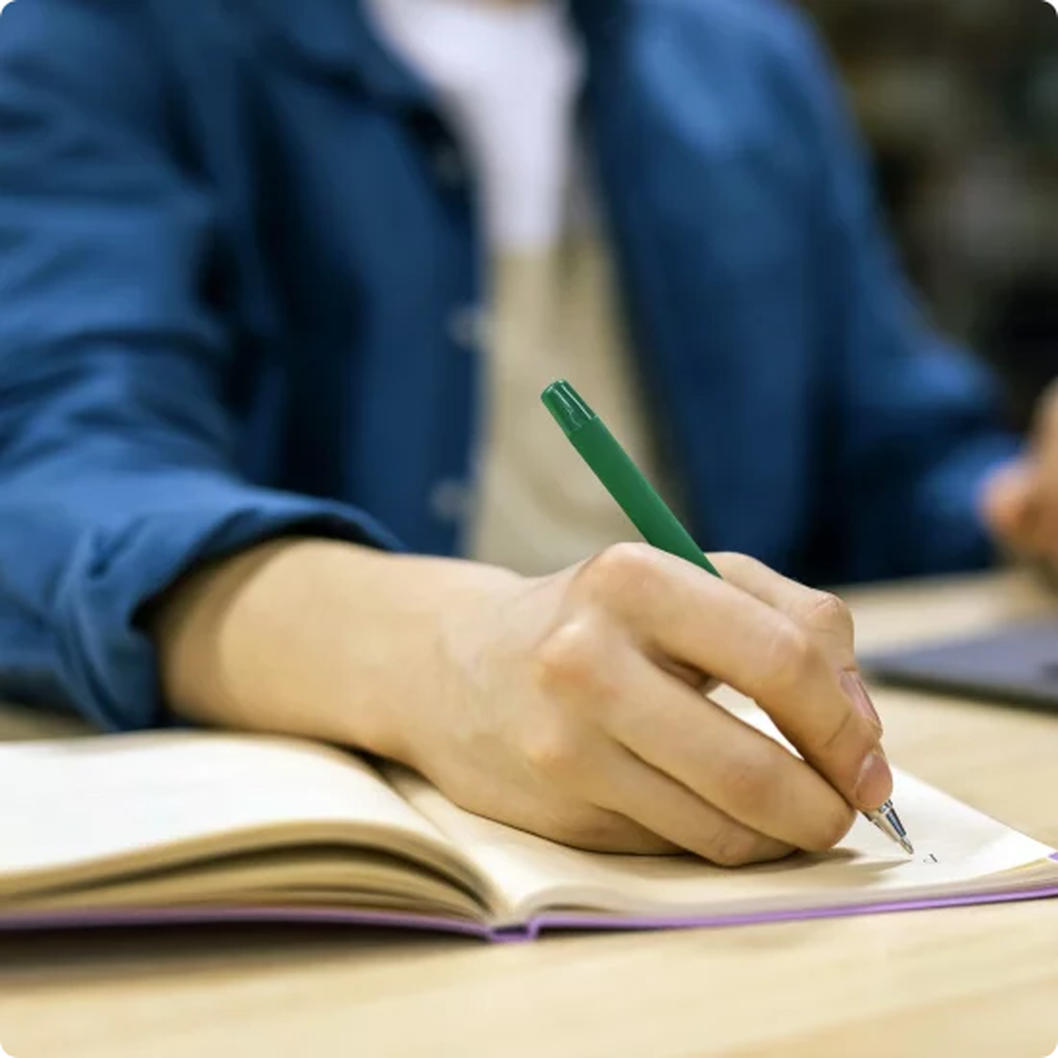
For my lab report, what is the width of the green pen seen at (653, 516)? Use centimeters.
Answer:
0.8 cm
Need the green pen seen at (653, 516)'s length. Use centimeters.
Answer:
13.6 cm
